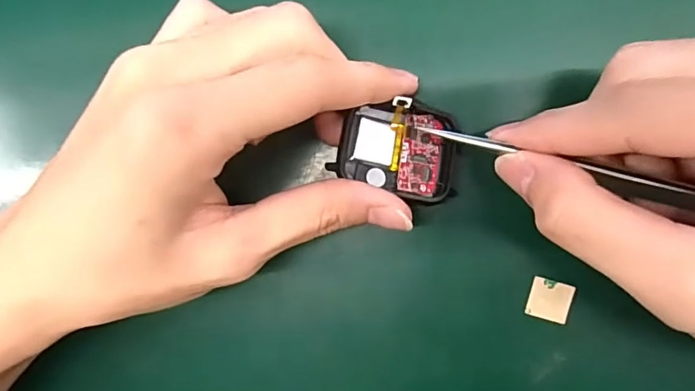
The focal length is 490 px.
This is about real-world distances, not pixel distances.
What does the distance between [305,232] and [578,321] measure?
0.111m

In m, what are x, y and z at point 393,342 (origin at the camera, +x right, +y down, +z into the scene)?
(0.019, 0.061, 0.204)

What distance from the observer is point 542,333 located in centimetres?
19.4

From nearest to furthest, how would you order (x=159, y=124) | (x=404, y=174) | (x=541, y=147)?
1. (x=159, y=124)
2. (x=541, y=147)
3. (x=404, y=174)

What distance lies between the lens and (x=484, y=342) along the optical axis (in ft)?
0.654

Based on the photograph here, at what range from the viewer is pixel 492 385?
200 mm

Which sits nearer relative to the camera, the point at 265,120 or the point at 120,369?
the point at 265,120

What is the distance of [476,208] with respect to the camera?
0.198 meters

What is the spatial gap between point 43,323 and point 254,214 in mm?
77

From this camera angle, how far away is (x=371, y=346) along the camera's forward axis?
0.674ft

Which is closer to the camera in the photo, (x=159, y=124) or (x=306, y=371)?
(x=159, y=124)

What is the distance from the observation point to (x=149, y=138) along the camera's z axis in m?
0.131

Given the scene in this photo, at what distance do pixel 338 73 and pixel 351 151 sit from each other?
32 mm

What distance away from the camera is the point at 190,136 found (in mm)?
134

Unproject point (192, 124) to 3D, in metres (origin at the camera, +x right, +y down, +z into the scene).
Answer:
(-0.042, -0.019, 0.134)

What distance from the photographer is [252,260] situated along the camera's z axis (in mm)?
166

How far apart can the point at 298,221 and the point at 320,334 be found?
0.063m

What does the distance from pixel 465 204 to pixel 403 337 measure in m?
0.060

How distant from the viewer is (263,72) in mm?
144

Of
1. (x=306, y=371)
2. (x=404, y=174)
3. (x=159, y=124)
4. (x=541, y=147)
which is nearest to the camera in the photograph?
(x=159, y=124)

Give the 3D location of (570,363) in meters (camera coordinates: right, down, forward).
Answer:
(0.086, 0.065, 0.192)

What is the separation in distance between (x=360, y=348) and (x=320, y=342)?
0.056 ft

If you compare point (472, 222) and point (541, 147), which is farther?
point (472, 222)
